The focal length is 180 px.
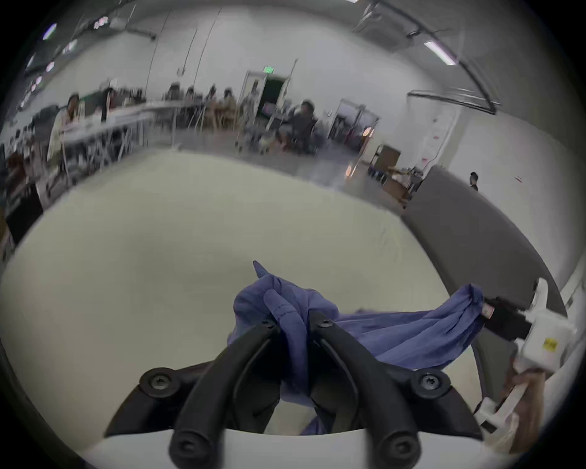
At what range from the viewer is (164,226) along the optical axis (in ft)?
1.48

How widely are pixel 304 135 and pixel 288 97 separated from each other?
305.4 centimetres

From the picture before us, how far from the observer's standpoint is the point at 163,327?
0.26m

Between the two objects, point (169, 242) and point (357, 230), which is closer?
point (169, 242)

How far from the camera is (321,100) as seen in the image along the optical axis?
5082 millimetres

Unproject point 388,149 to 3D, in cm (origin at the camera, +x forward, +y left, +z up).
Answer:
(439.0, -286.1, 254.0)

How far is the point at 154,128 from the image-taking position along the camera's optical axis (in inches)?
120.63

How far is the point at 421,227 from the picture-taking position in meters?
0.99

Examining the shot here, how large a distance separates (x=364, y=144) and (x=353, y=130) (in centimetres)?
81.0

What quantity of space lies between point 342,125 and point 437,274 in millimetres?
6685

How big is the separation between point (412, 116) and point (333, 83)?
11.618 ft

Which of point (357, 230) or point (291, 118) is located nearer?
point (357, 230)

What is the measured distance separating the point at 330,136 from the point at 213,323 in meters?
7.13

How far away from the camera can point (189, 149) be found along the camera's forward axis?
2.36m

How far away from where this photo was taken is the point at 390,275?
2.033ft

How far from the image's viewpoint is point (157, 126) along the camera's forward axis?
3268 mm

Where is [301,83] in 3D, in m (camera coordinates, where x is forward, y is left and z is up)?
(4.659, -0.290, 5.294)

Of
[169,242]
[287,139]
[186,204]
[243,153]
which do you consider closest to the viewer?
[169,242]

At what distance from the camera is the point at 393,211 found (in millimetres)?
3202

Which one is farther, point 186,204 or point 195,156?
point 195,156

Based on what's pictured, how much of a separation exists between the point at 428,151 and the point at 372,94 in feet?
10.90

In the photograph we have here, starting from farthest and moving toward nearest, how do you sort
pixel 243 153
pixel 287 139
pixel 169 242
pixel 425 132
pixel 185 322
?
pixel 425 132
pixel 287 139
pixel 243 153
pixel 169 242
pixel 185 322

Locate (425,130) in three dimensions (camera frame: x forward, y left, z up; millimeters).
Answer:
(5323, -5809, 4565)
